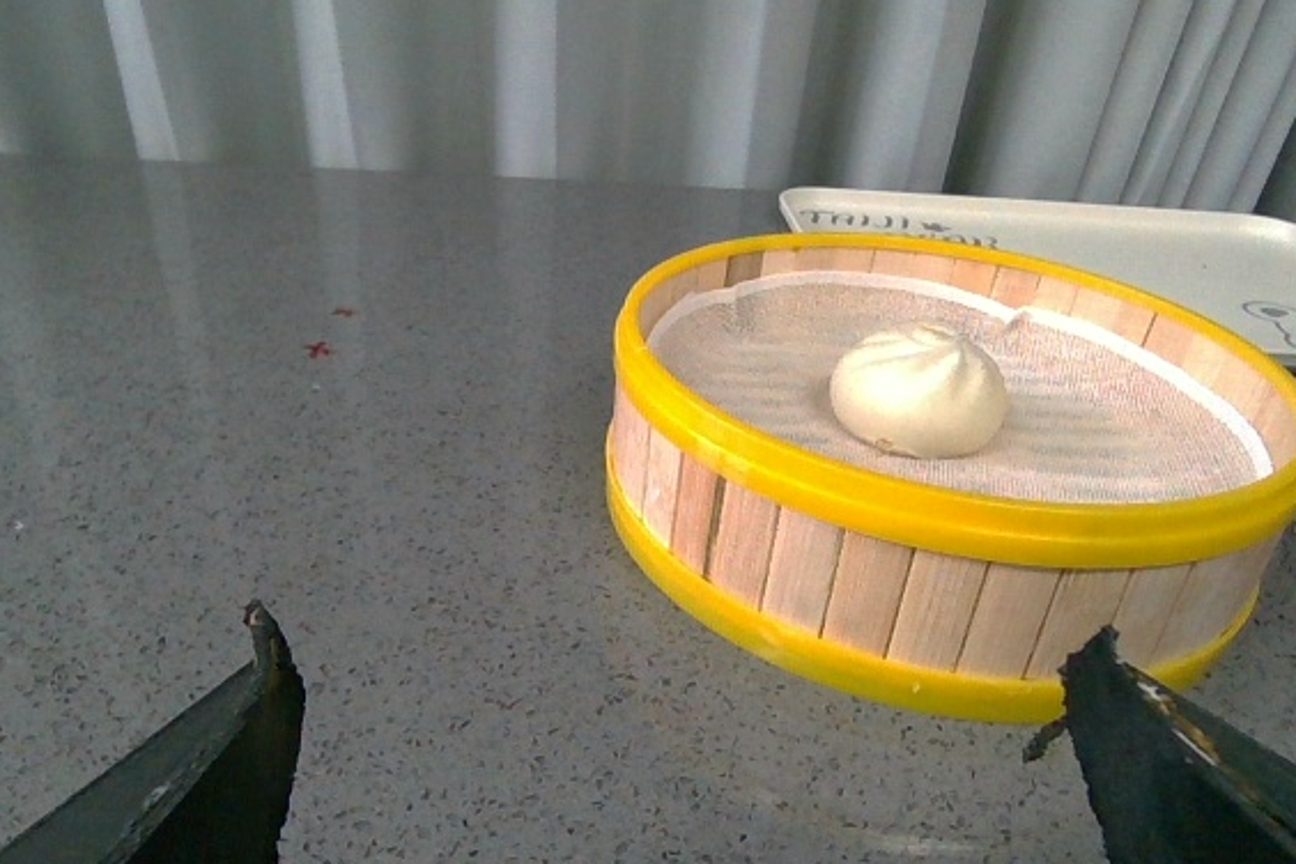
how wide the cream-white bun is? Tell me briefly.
Approximately 0.058 m.

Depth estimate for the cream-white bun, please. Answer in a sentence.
Its depth is about 0.299 m.

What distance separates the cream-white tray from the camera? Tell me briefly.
Approximately 0.613 m.

